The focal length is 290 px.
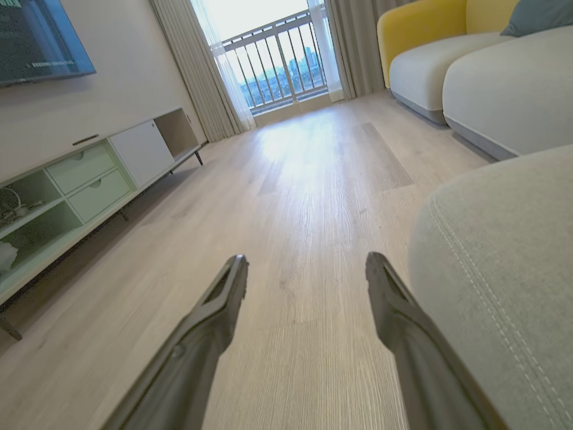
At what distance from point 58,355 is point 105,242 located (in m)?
0.885

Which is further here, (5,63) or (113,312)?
(5,63)

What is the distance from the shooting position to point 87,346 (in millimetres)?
918

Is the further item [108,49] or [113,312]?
[108,49]

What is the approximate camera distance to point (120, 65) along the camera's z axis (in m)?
2.436

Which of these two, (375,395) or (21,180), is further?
(21,180)

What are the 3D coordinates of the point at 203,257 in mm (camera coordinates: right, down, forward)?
(-320, 165, 1163)

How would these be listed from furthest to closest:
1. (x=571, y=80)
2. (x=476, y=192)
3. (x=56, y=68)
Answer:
(x=56, y=68) → (x=571, y=80) → (x=476, y=192)

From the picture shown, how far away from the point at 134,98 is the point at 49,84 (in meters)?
0.779

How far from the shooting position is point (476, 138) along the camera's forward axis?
1105mm

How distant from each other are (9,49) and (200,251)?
1457mm

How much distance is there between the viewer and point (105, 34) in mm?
2342

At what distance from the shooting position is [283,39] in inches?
131.71

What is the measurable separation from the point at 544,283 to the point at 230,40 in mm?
3845

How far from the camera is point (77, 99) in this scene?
6.420 feet

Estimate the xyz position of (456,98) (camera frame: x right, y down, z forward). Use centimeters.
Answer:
(71.4, -49.0, 119.5)

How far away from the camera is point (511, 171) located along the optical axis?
0.302 meters

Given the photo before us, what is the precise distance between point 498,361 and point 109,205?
69.28 inches

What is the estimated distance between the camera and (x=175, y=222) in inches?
63.65

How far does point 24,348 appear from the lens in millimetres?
1027

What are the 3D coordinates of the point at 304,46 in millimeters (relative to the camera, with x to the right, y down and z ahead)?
(202, -1927, 3373)

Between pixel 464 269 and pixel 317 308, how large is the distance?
53.5 centimetres

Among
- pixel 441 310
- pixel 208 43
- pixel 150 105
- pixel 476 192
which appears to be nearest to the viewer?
pixel 441 310
